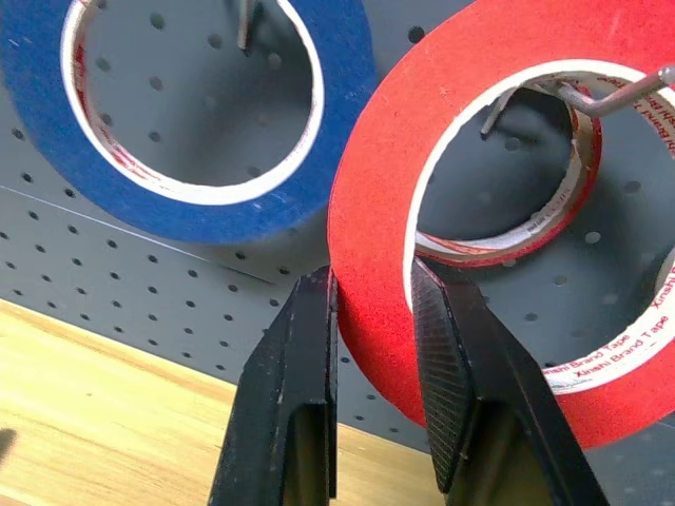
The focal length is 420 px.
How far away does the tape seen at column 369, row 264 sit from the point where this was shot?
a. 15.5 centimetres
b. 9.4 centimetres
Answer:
b.
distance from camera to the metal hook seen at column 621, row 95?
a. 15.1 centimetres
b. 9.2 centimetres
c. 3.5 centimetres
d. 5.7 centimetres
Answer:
b.
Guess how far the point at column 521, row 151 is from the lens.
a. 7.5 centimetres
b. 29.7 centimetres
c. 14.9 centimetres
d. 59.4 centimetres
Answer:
c.
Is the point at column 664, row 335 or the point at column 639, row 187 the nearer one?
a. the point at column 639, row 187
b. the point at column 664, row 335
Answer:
b.
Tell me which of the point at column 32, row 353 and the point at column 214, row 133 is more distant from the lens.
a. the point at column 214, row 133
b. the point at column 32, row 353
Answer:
b.
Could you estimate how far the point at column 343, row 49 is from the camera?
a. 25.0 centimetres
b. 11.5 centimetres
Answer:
b.
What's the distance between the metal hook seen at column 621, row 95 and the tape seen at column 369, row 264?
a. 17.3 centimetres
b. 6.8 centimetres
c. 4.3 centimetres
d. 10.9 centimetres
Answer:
b.
